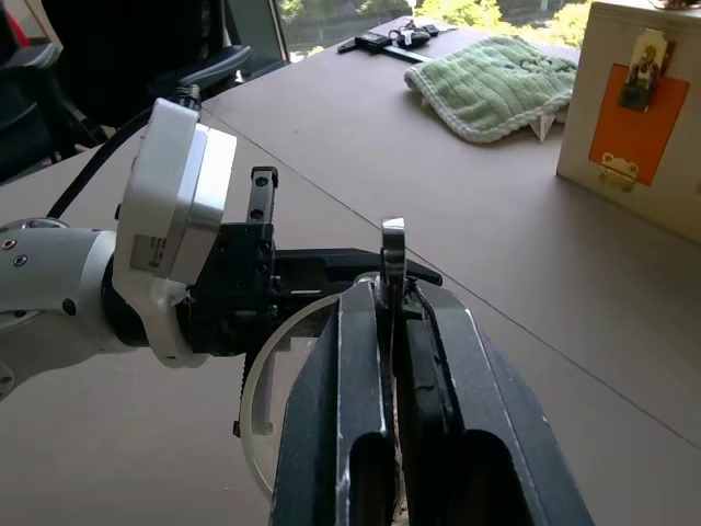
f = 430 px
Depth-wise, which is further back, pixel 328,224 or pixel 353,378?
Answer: Pixel 328,224.
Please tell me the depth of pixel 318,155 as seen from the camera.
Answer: 45.6 centimetres.
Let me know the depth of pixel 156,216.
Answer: 12.4 centimetres.
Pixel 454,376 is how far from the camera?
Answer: 6.4 centimetres.
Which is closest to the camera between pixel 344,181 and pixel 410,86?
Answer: Pixel 344,181.
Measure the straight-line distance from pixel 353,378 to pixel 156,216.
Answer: 8.7 centimetres.
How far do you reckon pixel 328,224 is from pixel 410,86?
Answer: 25.5 centimetres.
